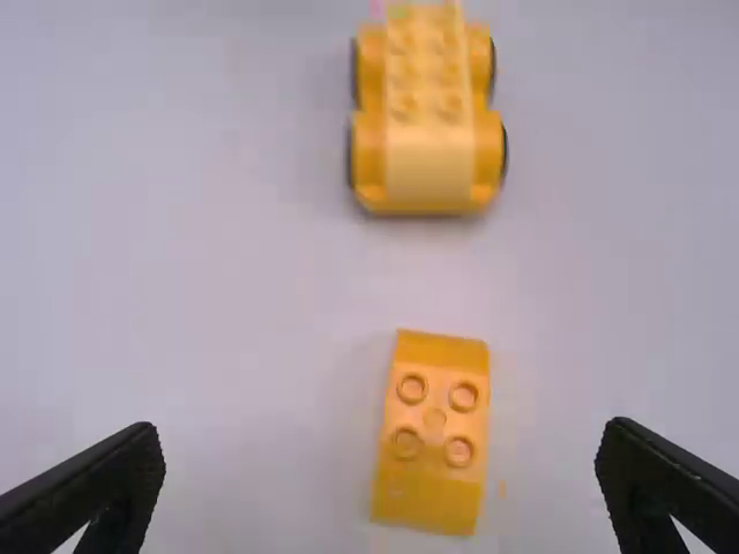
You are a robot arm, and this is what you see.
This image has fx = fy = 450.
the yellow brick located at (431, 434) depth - 5.1 in
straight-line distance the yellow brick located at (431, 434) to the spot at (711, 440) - 3.9 in
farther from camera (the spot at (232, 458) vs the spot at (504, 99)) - the spot at (504, 99)
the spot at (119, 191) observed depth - 7.6 in
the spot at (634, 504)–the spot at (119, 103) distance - 9.8 in
